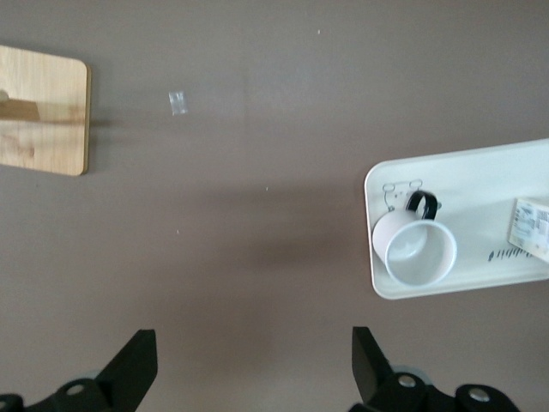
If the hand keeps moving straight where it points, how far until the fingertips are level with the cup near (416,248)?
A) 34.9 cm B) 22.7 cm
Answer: A
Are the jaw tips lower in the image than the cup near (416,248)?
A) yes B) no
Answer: A
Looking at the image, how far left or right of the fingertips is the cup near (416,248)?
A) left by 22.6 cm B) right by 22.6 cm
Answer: B
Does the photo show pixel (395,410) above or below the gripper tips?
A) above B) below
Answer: B
